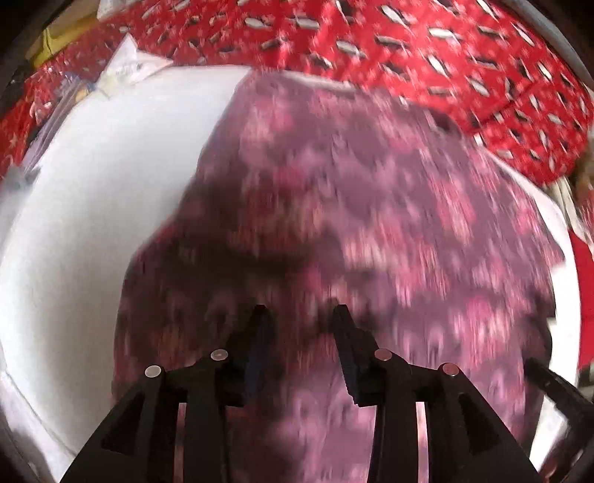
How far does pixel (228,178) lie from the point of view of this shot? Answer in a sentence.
Along the camera's viewing axis, pixel (228,178) is 170 millimeters out.
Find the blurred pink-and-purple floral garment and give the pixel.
(353,208)
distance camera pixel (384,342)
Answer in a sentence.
The range from the camera to pixel (384,342) is 132 millimeters.
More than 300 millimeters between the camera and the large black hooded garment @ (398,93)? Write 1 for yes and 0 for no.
No large black hooded garment in view, so I can't say.
